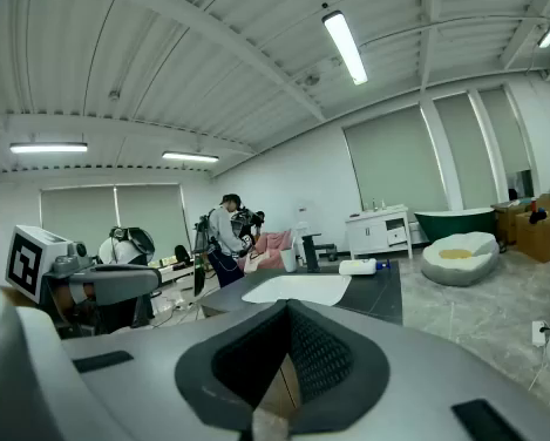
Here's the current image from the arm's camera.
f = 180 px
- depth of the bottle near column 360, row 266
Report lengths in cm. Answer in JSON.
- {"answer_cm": 64}
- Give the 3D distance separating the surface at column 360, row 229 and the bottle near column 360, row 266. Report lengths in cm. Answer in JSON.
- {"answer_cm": 232}
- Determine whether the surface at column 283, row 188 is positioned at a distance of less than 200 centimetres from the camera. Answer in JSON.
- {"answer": false}
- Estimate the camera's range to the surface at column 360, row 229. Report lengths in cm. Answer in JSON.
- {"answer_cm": 270}
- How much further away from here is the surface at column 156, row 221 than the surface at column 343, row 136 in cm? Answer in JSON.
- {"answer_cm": 112}
